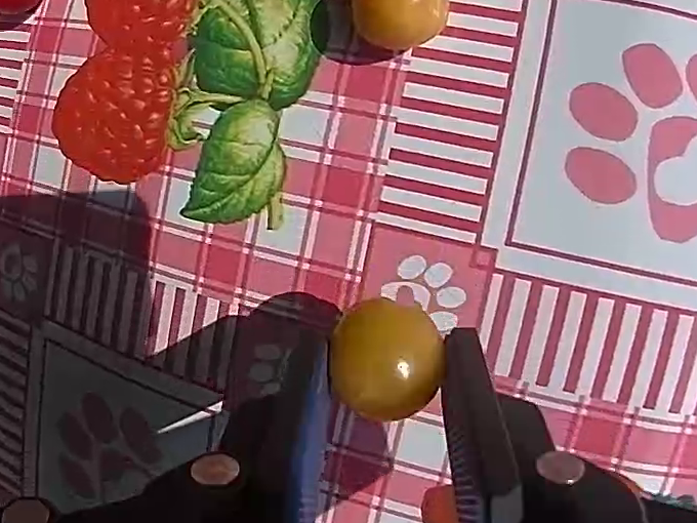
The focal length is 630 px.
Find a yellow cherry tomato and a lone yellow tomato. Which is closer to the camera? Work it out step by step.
Yellow cherry tomato: at (388, 359), depth ≈ 10.8 cm
Lone yellow tomato: at (399, 2), depth ≈ 13.3 cm
Depths: 10.8 < 13.3
Answer: yellow cherry tomato
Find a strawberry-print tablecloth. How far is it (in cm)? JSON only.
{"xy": [655, 128], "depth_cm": 12.9}
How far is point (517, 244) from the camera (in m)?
0.135
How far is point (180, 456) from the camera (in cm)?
15.2
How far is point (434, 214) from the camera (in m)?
0.140
